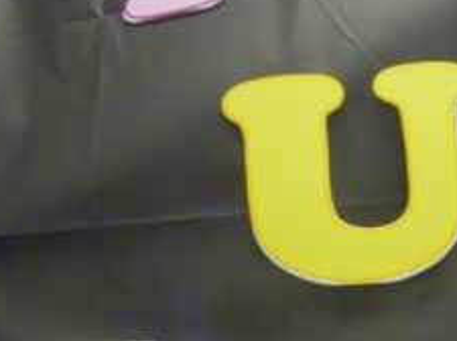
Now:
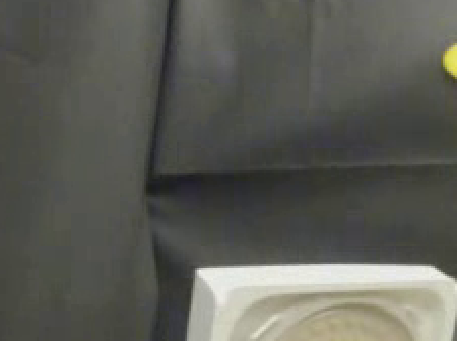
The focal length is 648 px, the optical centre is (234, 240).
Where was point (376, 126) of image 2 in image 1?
[159, 179]
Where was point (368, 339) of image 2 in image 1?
out of view
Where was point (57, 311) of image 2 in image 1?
out of view
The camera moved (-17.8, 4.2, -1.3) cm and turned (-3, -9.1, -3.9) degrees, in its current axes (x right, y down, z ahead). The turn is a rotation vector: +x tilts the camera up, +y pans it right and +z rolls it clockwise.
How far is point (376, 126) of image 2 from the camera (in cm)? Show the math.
Match in image 1: (159, 179)
Lens distortion: too large to triangulate
Depth by eye ≈ 100.3 cm
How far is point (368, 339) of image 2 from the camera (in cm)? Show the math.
Match in image 1: out of view, so can't triangulate
Depth by eye ≈ 53.7 cm
